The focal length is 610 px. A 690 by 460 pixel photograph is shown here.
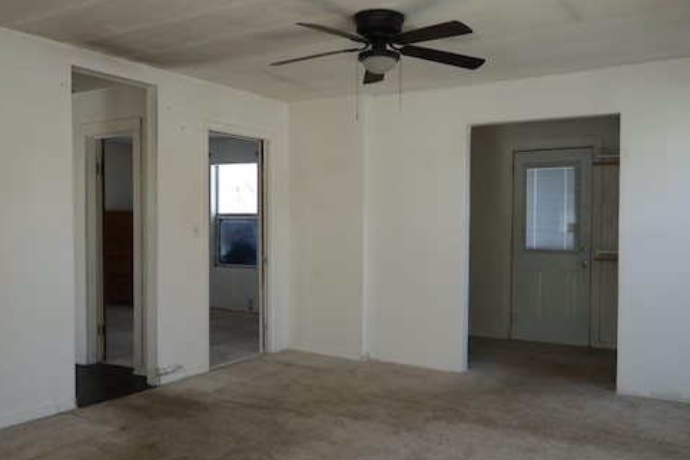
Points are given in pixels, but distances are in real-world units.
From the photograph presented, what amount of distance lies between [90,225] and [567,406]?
425 cm

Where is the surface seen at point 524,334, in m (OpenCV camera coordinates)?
(1.96, 1.14, 6.61)

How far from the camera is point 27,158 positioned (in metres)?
3.96

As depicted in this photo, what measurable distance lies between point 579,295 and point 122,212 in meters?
6.58

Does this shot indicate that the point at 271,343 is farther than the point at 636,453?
Yes

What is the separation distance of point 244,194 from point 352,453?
571cm

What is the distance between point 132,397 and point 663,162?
4.23 meters

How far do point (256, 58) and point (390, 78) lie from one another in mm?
1154

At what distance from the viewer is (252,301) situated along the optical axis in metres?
8.36

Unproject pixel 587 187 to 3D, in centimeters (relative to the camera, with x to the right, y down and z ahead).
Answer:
(250, -44, 627)

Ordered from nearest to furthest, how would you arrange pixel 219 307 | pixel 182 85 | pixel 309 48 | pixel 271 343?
1. pixel 309 48
2. pixel 182 85
3. pixel 271 343
4. pixel 219 307

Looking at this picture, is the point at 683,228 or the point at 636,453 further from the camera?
the point at 683,228

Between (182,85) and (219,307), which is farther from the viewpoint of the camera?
(219,307)

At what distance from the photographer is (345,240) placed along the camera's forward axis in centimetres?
582

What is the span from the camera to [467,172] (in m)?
5.26

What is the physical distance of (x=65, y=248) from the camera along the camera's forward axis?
13.7ft

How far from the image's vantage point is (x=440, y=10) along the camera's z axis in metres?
3.42

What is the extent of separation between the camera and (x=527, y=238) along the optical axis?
6.61 metres

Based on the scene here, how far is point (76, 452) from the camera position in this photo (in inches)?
136

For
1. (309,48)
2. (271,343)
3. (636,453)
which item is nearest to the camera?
(636,453)

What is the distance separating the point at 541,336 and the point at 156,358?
398 centimetres

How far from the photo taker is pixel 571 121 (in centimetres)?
630

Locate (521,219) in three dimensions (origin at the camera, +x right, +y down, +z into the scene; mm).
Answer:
(1930, -108, 6633)
